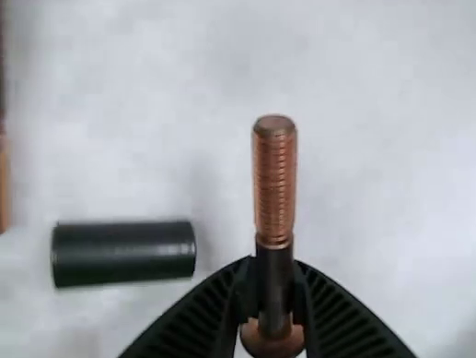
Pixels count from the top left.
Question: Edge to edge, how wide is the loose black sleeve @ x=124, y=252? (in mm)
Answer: About 17 mm.

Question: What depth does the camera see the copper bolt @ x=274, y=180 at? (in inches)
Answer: About 3.9 in.

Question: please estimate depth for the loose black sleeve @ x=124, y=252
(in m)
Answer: About 0.113 m.

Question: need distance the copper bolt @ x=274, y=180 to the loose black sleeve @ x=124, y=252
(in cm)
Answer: About 4.8 cm.

